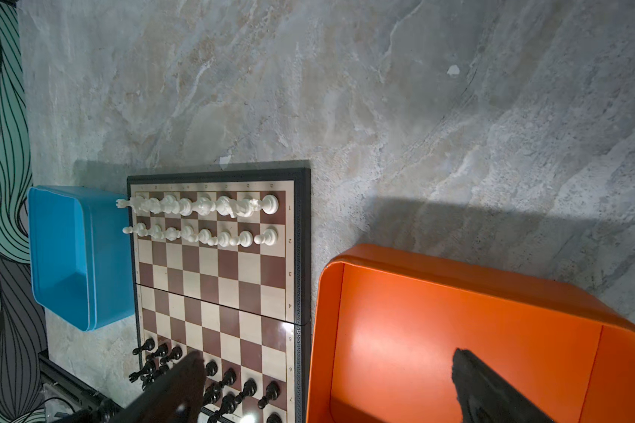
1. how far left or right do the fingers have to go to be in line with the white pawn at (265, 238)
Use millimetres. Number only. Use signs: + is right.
-57
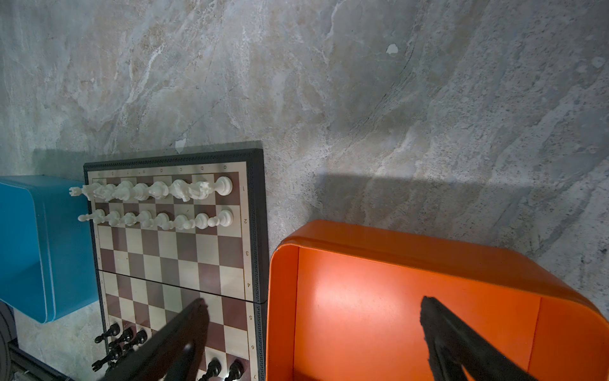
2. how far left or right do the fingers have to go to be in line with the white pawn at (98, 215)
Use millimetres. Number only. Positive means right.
-288
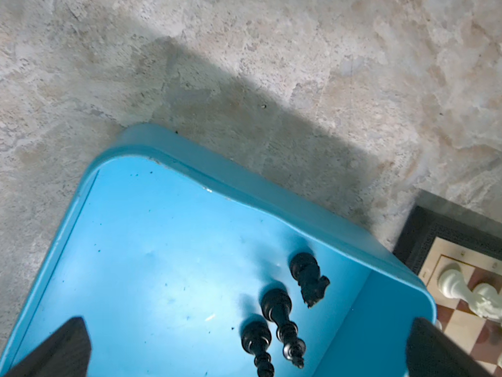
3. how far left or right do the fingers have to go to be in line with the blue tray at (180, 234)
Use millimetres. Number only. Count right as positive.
-37
